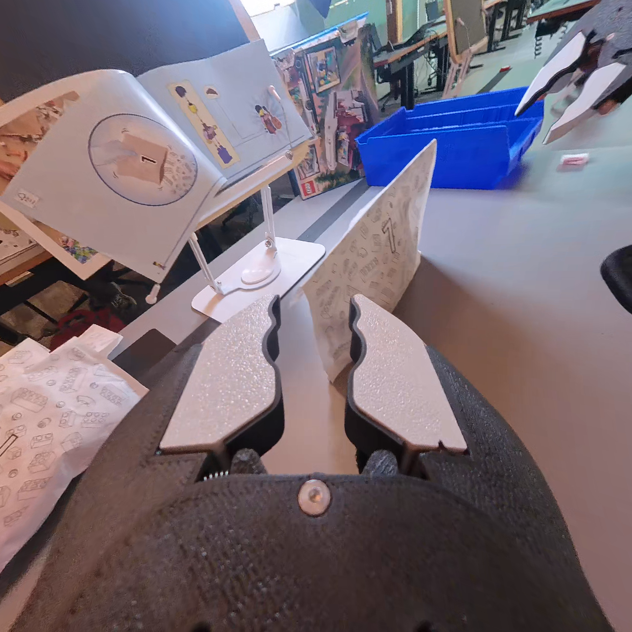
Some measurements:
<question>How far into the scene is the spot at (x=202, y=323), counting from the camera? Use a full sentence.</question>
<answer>As far as I can tell, the spot at (x=202, y=323) is 43.0 centimetres from the camera.</answer>
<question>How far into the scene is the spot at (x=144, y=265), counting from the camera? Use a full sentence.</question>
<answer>As far as I can tell, the spot at (x=144, y=265) is 25.3 centimetres from the camera.</answer>
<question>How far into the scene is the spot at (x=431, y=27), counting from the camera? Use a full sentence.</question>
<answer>As far as I can tell, the spot at (x=431, y=27) is 318.0 centimetres from the camera.</answer>
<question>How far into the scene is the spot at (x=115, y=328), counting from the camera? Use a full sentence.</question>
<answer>As far as I can tell, the spot at (x=115, y=328) is 153.4 centimetres from the camera.</answer>
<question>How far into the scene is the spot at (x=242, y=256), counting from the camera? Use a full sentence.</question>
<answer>As far as I can tell, the spot at (x=242, y=256) is 55.2 centimetres from the camera.</answer>
